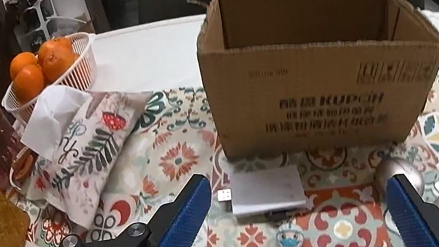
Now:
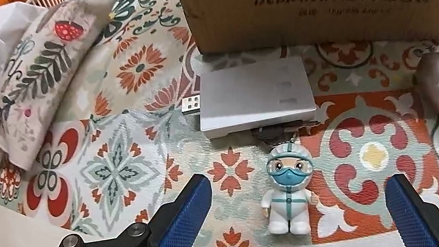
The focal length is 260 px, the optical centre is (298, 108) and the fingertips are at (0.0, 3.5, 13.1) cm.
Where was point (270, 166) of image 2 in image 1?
[278, 236]
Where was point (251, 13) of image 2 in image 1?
[263, 135]
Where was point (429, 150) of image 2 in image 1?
[381, 224]
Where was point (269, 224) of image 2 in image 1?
out of view
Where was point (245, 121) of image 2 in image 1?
[261, 208]
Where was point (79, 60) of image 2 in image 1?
[122, 144]
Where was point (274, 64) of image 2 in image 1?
[279, 171]
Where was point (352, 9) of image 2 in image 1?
[331, 132]
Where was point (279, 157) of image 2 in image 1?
[284, 231]
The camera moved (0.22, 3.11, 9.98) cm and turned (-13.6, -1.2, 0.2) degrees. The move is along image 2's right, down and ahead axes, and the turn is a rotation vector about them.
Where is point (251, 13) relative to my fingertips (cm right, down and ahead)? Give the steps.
Match in image 1: (263, 135)
Lens distortion: too large to triangulate
Estimated depth ≈ 17.0 cm
Right of the camera ≈ -3.2 cm
Down from the camera ≈ -6.6 cm
Offset = (right, down, depth) - fingertips = (-3.2, -6.6, 17.0) - (0.0, 3.5, 13.1) = (-3.2, -10.1, 3.9) cm
If I closed now, would that point be between the fingertips? no
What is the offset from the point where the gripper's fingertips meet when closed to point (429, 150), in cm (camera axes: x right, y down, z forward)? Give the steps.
Match in image 1: (381, 224)
Lens distortion: large, but it mostly cancels out here
Without the rotation = (381, 224) rotated by (13.6, 1.2, -0.2) degrees = (381, 156)
Parallax in x = 381 - 429 = -48 px
Pixels from centre = 381 - 298 = 83 px
Depth = (focal length × move right - pixels from centre × move ahead) / parallax = (260 × 0.22 - 83 × 9.98) / (-48) = (57.2 - 828.34) / (-48) = -771.14 / (-48) = 16.1 cm
Right of the camera ≈ 9.0 cm
Down from the camera ≈ 2.9 cm
Offset = (right, down, depth) - fingertips = (9.0, 2.9, 16.1) - (0.0, 3.5, 13.1) = (9.0, -0.6, 3.0) cm
If I closed now, would that point be between the fingertips? no
